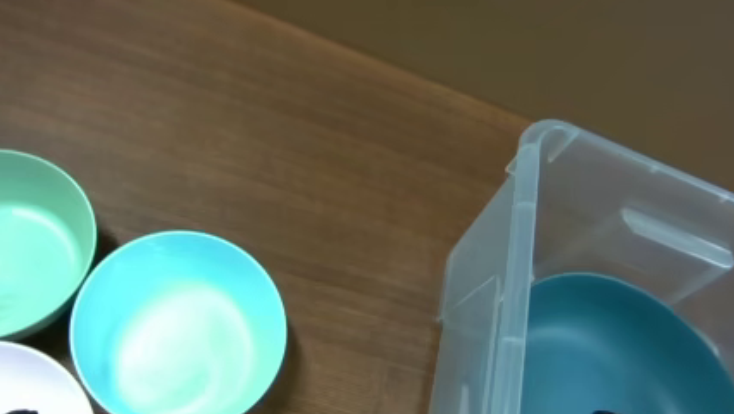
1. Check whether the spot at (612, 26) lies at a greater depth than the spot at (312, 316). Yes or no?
yes
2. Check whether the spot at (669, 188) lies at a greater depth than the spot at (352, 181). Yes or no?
no
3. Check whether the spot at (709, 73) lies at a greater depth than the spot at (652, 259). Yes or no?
yes
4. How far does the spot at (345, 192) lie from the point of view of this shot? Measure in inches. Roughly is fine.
about 18in
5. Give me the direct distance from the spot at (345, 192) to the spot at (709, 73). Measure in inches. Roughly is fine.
about 12in
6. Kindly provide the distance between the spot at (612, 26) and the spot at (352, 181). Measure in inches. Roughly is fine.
about 9in
